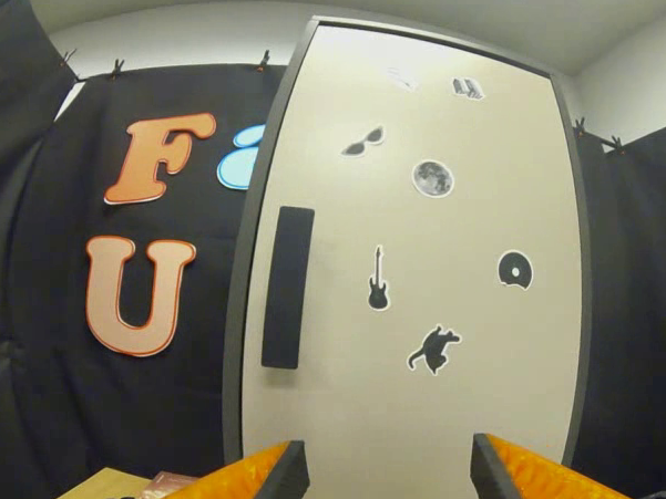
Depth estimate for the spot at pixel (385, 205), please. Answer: 34.2 cm
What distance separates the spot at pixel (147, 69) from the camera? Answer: 94.7 cm
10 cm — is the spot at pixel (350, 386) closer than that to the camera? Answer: No
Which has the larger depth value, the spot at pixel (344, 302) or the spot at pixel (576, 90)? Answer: The spot at pixel (576, 90)
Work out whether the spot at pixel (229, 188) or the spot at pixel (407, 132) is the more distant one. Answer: The spot at pixel (229, 188)
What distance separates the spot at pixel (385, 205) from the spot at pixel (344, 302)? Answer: 11.5 cm
